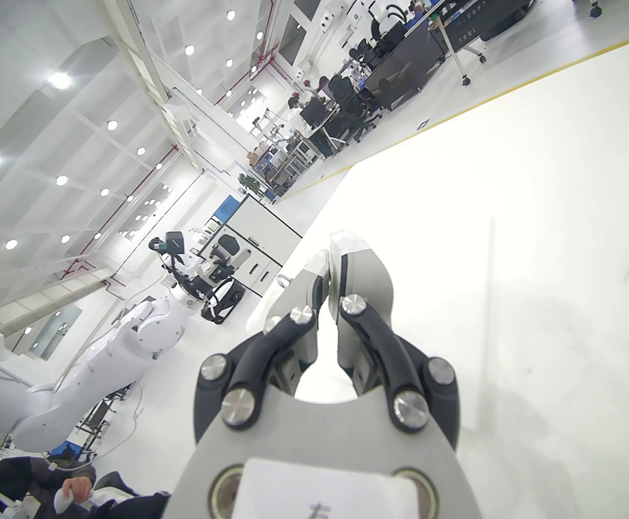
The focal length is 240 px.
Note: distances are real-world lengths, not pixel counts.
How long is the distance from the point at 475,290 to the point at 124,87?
5.237 meters

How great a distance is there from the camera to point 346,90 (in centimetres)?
432.0

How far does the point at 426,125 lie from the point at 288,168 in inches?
159.93

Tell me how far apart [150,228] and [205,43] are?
4.170 metres

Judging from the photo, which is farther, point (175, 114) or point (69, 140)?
point (175, 114)

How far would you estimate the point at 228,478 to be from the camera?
0.156ft

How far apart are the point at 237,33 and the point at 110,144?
3.440 meters

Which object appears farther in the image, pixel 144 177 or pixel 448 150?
pixel 144 177

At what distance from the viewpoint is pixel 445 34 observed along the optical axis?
211.0cm

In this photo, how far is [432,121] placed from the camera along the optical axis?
237.7cm

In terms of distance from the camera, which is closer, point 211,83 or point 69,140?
point 69,140

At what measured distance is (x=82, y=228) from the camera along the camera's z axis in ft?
16.275

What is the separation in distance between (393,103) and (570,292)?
16.908 feet

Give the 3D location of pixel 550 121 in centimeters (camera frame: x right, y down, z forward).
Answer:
(26.9, -14.8, 24.6)

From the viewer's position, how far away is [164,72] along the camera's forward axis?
3.793 metres

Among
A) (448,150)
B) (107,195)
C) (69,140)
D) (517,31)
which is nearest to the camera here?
(448,150)

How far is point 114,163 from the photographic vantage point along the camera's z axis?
4.515 metres

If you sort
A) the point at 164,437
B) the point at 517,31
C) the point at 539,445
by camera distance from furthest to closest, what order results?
the point at 164,437 > the point at 517,31 > the point at 539,445

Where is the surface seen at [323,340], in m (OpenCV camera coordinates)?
(0.012, 0.128, 0.336)

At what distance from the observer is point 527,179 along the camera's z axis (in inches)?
9.06

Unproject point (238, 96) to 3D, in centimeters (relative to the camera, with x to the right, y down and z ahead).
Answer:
(-195.3, -396.4, 586.2)

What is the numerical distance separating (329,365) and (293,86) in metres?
7.407

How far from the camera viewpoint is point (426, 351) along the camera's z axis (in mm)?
209
